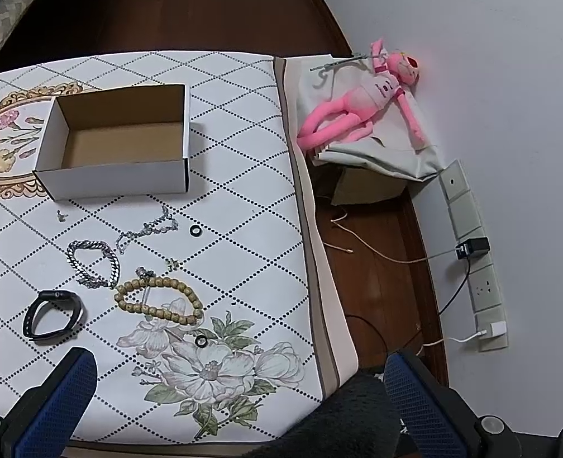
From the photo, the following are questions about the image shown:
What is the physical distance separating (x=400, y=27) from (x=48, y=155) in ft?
3.14

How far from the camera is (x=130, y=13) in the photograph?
116.6 cm

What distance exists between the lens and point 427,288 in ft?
2.81

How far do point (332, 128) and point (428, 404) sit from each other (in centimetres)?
78.2

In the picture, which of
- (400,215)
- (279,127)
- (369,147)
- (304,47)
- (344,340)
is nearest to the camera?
(344,340)

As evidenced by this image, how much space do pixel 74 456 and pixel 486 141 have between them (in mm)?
879

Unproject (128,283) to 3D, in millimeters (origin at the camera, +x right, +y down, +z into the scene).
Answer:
(-162, 57, 339)

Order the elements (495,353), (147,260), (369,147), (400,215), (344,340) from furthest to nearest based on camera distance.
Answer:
(400,215)
(369,147)
(495,353)
(344,340)
(147,260)

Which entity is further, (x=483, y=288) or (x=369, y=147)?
(x=369, y=147)

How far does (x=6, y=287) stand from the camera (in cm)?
30.4

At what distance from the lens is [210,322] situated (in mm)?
350

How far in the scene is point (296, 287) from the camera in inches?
15.18

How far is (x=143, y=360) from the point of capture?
316mm

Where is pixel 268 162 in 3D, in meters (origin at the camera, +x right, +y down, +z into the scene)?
(-0.015, -0.086, 0.444)

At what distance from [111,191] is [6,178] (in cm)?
17.2

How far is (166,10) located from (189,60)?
3.354ft

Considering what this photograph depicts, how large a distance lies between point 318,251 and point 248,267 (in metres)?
0.11

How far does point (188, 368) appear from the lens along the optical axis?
32.4 centimetres

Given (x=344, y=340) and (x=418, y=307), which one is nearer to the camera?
(x=344, y=340)

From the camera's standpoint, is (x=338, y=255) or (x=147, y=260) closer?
(x=147, y=260)

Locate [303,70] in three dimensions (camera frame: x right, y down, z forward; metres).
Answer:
(0.067, -0.420, 0.849)

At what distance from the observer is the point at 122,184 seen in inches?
14.23

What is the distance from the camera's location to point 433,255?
33.47 inches
